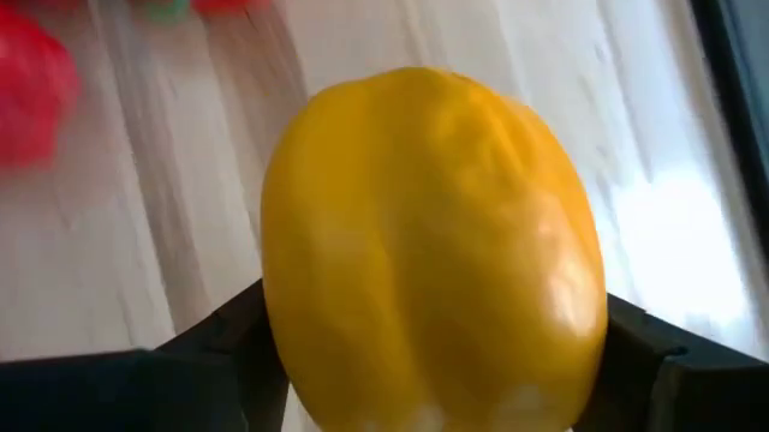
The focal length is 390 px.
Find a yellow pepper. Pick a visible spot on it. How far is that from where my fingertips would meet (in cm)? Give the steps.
Where the fingertips would meet: pixel (428, 283), depth ≈ 10.9 cm
Yellow pepper: pixel (434, 240), depth ≈ 6.5 cm
Ahead = object depth − fingertip depth = 6.5 − 10.9 = -4.4 cm
Right of the fingertips ≈ -0.3 cm
Down from the fingertips ≈ -1.5 cm
Distance = √(ahead² + right² + down²) = √((-4.4)² + (-0.3)² + (-1.5)²) = 4.7 cm
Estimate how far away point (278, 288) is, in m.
0.070
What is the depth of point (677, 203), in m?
0.291
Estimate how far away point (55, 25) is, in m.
0.180
